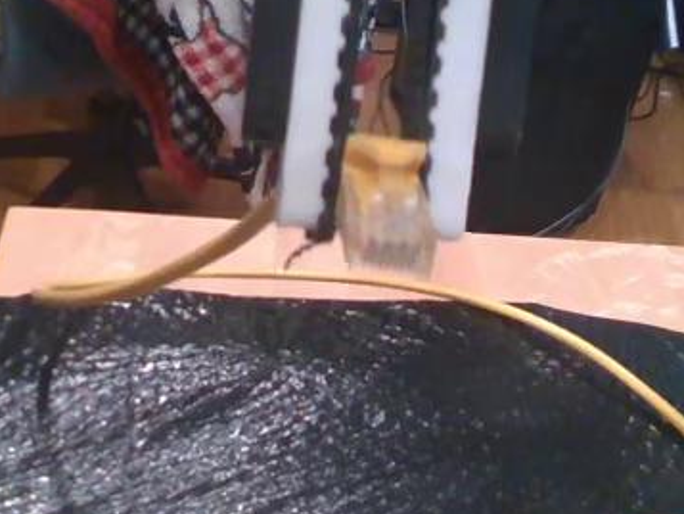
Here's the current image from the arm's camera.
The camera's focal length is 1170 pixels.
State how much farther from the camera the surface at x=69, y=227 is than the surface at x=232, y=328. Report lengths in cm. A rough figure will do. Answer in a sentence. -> Depth difference is 16 centimetres.
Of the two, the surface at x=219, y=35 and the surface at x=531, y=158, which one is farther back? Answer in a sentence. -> The more distant is the surface at x=531, y=158.
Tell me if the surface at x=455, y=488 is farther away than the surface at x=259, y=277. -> nope
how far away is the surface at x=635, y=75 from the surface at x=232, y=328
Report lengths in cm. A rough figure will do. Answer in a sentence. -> That's roughly 130 centimetres.
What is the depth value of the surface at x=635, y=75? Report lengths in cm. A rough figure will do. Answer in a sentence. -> The camera is 172 centimetres from the surface at x=635, y=75.
